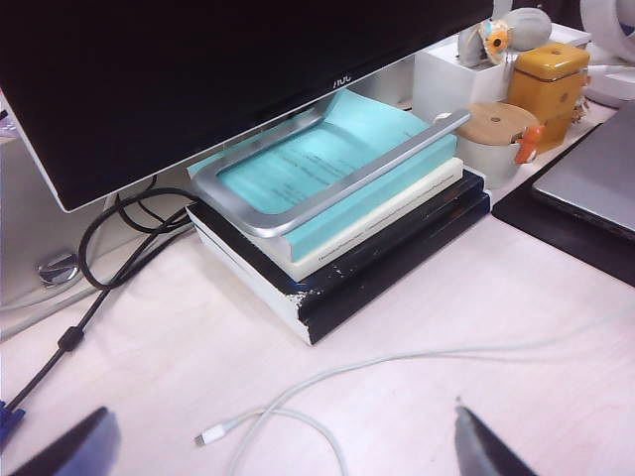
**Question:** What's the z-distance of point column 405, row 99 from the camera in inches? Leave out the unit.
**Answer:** 30.3

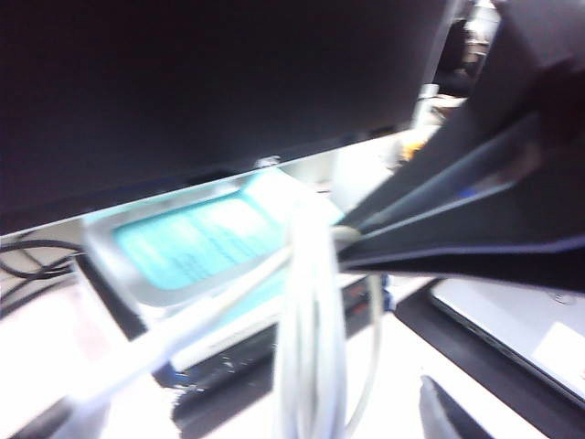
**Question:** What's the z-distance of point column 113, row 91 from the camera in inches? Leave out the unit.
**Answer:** 9.9

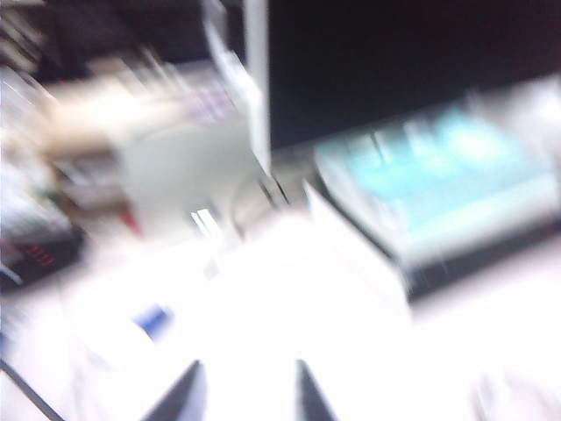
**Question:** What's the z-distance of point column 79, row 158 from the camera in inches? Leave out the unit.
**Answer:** 20.5

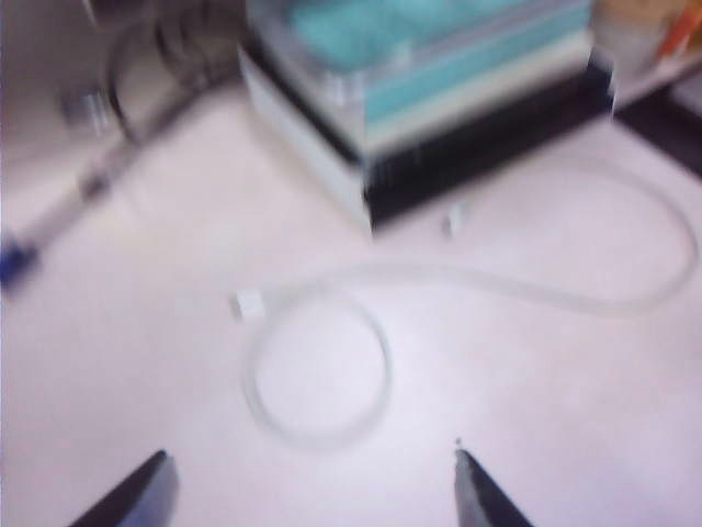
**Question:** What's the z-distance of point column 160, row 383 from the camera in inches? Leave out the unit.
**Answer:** 12.8

